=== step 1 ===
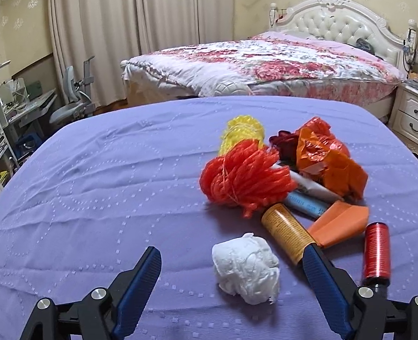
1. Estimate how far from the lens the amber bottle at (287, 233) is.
About 14.4 centimeters.
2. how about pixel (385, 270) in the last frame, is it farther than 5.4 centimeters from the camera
Yes.
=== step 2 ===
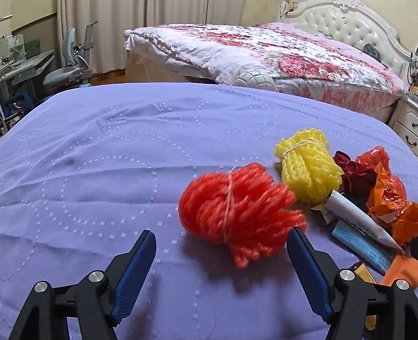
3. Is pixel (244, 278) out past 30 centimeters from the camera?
No.
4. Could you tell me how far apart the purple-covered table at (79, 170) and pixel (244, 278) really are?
About 18.4 centimeters.
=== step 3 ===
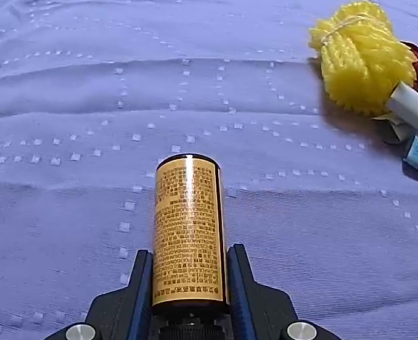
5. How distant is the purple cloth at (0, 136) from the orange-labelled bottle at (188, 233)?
About 11.7 centimeters.
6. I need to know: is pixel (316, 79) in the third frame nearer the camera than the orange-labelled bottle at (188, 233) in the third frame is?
No.
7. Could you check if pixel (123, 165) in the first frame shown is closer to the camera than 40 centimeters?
Yes.
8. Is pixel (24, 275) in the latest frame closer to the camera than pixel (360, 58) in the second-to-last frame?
Yes.
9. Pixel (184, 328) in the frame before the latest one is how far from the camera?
About 9.9 centimeters.
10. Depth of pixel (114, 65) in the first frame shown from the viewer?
About 227.6 centimeters.
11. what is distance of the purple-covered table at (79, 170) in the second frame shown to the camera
About 19.1 centimeters.
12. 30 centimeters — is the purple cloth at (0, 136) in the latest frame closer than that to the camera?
Yes.
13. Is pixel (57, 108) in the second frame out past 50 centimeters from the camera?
No.
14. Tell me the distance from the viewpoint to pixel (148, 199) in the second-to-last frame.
About 17.1 centimeters.
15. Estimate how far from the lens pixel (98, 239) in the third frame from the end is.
About 18.1 centimeters.
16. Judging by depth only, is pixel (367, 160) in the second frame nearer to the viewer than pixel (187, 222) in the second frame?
No.
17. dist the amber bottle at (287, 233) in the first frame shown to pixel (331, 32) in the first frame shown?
About 251.4 centimeters.
